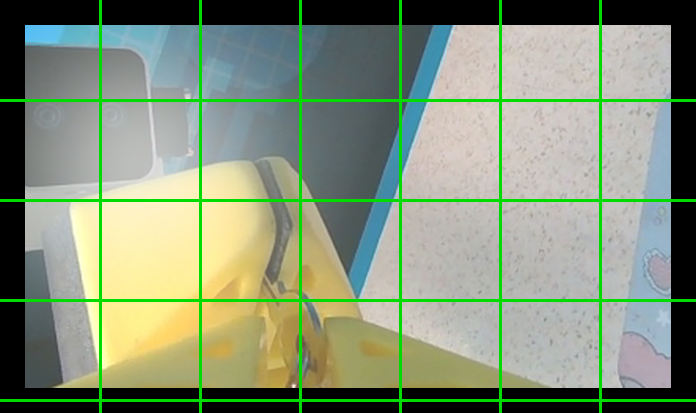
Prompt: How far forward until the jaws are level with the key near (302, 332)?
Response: 0.005 m

